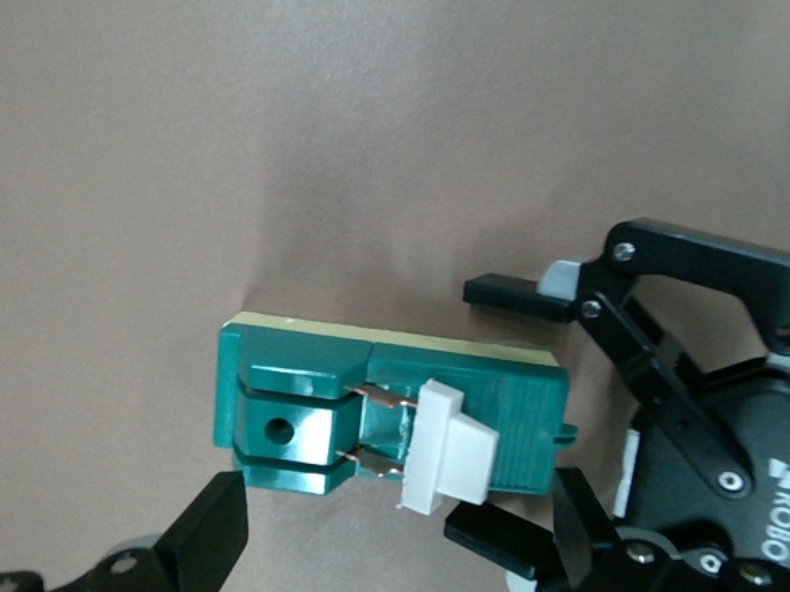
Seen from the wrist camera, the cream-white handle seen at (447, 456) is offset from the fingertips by 1.4cm right.
